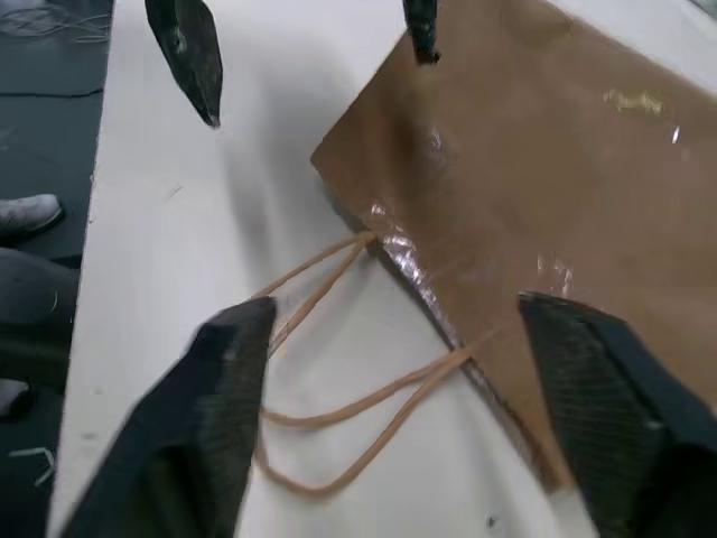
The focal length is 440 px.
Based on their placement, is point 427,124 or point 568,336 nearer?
point 568,336

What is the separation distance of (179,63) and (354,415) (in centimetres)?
13.4

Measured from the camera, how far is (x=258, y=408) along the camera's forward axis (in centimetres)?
8.4

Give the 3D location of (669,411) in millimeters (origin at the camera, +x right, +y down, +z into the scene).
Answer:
(44, 20, 60)

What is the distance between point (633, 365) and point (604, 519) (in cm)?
2.5

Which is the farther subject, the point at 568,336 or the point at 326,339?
the point at 326,339

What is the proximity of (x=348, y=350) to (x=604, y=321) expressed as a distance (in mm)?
110

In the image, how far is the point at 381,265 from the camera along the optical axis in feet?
0.65

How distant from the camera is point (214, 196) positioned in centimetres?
21.4

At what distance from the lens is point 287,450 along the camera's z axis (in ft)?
0.49

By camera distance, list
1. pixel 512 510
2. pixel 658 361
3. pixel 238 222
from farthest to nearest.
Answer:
pixel 238 222 → pixel 512 510 → pixel 658 361

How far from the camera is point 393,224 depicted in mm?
199

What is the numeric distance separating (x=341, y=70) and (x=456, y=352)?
0.20 meters

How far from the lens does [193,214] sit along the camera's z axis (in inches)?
8.11

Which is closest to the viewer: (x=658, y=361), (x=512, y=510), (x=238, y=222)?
(x=658, y=361)

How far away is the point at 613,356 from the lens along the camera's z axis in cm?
6.9

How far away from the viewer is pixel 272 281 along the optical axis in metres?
0.19

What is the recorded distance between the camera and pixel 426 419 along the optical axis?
16.3 centimetres

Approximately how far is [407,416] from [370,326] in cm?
3.9

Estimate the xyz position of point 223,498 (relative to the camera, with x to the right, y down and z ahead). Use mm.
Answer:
(-20, 35, 67)

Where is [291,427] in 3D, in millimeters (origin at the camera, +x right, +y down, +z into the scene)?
(-21, 56, 156)

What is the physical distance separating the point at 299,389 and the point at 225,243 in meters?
0.08
